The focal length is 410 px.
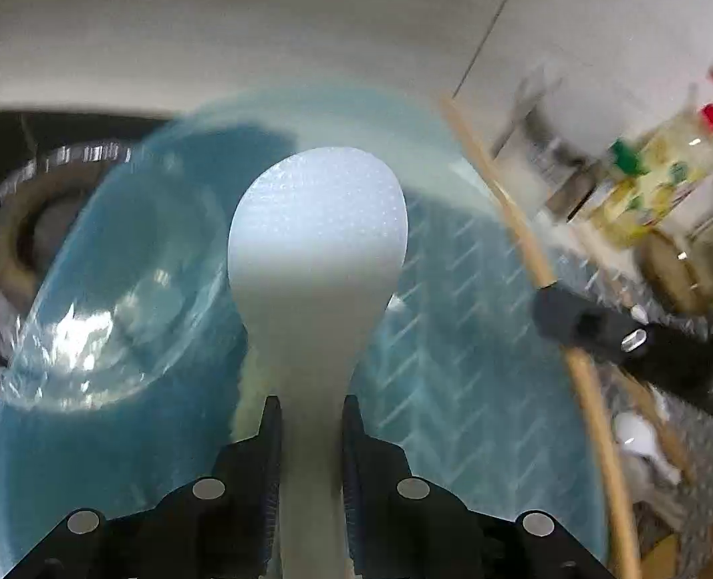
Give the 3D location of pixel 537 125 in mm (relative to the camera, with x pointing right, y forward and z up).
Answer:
(173, 340, 154)

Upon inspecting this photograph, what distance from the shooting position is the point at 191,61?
355 mm

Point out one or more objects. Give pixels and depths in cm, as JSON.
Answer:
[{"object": "blue basin", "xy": [478, 388], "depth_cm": 28.6}, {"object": "white rice paddle", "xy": [317, 228], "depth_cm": 13.3}]

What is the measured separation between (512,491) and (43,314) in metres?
0.336

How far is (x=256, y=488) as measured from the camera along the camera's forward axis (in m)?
0.079

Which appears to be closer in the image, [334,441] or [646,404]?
[334,441]

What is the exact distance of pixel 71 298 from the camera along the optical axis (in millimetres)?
212

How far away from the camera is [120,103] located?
0.328 m

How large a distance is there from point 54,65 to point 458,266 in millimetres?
485

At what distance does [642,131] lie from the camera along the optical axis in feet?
1.296

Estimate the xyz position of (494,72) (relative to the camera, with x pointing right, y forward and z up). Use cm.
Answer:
(14.8, 36.9, 22.4)

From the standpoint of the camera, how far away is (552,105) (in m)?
0.324

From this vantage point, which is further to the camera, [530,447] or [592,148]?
[592,148]

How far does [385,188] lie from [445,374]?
0.596 ft

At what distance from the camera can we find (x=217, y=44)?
13.48 inches

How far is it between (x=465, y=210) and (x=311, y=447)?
30.3 centimetres

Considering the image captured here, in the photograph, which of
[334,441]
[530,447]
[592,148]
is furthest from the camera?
[592,148]

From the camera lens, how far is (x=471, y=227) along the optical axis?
361mm
